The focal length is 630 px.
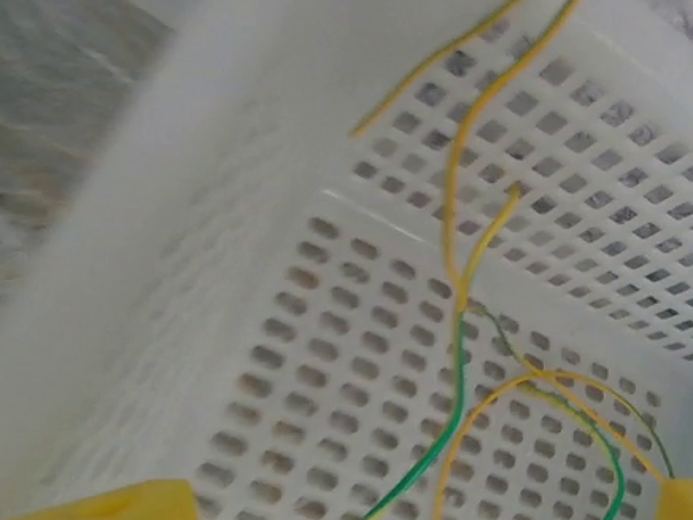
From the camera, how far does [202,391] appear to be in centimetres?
19.0

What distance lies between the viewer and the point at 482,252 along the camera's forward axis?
22.3 cm

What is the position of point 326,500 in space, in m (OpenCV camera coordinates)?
(-0.006, 0.077, 0.199)

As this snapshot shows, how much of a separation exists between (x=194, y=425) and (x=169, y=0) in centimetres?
14.1

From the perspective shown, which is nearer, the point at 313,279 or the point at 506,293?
the point at 313,279

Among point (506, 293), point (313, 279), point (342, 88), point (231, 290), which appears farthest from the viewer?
point (506, 293)

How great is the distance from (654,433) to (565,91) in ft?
0.52

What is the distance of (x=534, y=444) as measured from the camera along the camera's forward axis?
8.99 inches

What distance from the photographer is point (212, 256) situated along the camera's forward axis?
0.481 feet

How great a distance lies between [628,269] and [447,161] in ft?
0.26

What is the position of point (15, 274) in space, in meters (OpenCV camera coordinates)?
(-0.095, 0.004, 0.190)

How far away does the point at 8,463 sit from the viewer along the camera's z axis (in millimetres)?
89

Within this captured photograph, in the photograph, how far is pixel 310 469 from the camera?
7.88 inches

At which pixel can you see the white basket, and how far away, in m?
(186, 201), 0.105 m

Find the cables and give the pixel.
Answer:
(458, 363)

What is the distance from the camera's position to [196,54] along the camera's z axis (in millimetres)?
106

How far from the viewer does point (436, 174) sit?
20.2 centimetres

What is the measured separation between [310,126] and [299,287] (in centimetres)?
5.6

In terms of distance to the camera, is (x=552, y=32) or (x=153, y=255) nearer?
(x=153, y=255)
